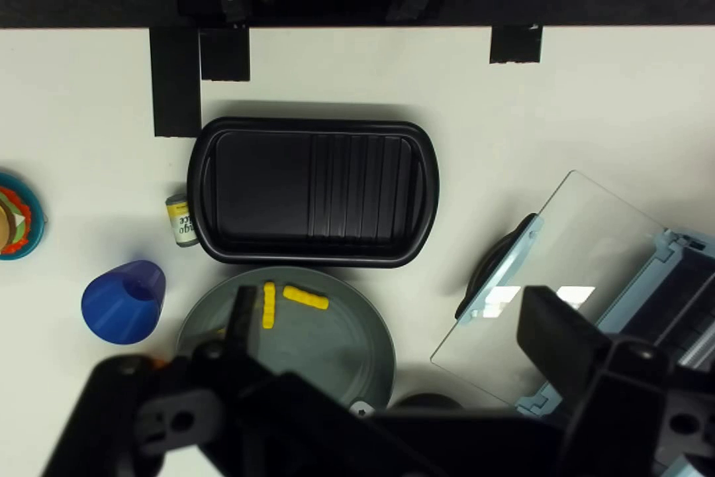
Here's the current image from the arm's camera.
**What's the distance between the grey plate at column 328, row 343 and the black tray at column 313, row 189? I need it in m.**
0.187 meters

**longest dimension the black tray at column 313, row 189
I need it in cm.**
25.9 centimeters

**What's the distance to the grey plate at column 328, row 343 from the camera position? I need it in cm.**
58.1 centimeters

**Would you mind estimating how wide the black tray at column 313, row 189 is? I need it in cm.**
15.0 centimeters

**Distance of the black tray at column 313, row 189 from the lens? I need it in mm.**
530 millimeters

